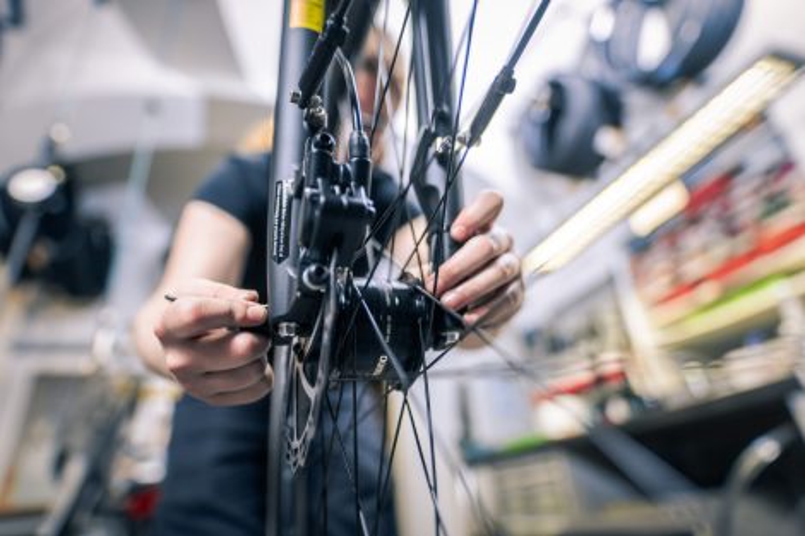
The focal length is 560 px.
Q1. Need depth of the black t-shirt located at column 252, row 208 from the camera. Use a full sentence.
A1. From the viewpoint of this photo, the black t-shirt located at column 252, row 208 is 86.2cm away.

